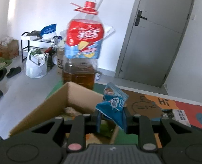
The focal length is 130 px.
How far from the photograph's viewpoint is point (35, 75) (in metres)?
1.623

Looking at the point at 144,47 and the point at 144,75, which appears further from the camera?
the point at 144,75

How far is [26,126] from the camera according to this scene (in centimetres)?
19.7

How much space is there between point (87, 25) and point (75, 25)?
0.103 feet

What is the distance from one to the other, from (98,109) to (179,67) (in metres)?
1.897

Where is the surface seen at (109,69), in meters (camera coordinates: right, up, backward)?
(0.139, 0.197, -2.067)

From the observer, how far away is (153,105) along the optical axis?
46.3 cm

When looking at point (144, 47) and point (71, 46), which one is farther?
point (144, 47)

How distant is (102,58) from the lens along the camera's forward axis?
197.8cm

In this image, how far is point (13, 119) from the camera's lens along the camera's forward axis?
3.434 ft

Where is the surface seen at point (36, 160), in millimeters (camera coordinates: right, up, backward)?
(-32, -37, -46)

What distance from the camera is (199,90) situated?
1104 millimetres

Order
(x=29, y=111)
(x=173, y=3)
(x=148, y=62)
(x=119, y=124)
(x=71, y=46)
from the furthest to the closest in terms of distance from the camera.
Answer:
(x=148, y=62)
(x=173, y=3)
(x=29, y=111)
(x=71, y=46)
(x=119, y=124)

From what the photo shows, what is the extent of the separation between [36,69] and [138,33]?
60.09 inches

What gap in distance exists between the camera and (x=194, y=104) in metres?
0.513

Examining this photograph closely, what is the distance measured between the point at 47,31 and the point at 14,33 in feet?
2.943

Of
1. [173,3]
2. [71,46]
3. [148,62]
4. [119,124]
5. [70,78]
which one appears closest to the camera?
[119,124]

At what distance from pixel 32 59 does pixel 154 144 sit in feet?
6.013

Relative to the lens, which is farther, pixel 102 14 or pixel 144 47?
pixel 144 47

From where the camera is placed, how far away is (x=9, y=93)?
4.261ft

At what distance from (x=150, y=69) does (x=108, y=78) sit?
70.1cm

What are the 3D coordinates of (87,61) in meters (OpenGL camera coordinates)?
(-0.040, 0.059, -0.368)

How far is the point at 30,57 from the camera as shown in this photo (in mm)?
1571
